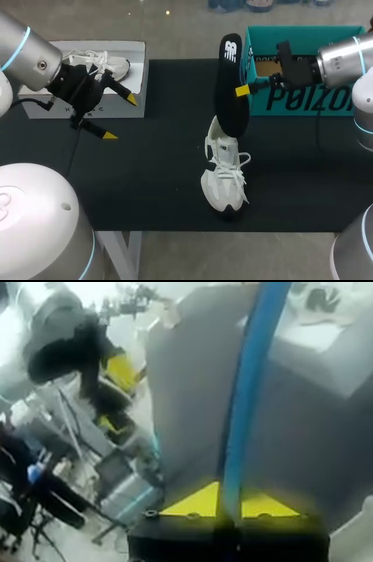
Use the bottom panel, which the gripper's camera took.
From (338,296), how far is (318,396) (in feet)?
0.748

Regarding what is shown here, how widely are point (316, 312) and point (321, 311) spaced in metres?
0.019

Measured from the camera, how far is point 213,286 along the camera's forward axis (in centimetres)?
199.2

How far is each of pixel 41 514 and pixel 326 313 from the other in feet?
13.830

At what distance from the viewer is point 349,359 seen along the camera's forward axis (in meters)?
0.396

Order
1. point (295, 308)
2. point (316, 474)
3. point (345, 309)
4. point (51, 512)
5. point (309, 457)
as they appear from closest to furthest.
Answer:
point (316, 474) → point (309, 457) → point (345, 309) → point (295, 308) → point (51, 512)

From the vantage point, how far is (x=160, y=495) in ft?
6.740

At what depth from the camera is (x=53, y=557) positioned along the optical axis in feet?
9.248

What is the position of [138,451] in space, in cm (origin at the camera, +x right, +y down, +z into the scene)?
(-36.7, 22.4, 225.4)

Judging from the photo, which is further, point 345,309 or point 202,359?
point 202,359

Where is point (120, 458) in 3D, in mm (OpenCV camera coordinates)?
(-451, 254, 2030)

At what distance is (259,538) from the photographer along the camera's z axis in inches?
3.00

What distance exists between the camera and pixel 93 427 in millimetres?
2193

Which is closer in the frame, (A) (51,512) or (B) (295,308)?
(B) (295,308)

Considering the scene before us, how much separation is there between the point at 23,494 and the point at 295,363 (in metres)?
2.299

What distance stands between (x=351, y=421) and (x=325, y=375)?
8.9 cm

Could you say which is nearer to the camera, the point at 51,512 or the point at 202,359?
the point at 202,359

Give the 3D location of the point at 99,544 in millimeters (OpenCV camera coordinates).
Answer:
(-759, 1046, 2352)

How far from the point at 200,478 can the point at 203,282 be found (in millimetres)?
4330

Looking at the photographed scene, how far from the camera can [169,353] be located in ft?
4.837

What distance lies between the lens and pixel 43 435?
229.5cm

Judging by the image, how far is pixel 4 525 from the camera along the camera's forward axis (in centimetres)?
310.4

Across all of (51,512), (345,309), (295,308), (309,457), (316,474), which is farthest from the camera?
(51,512)
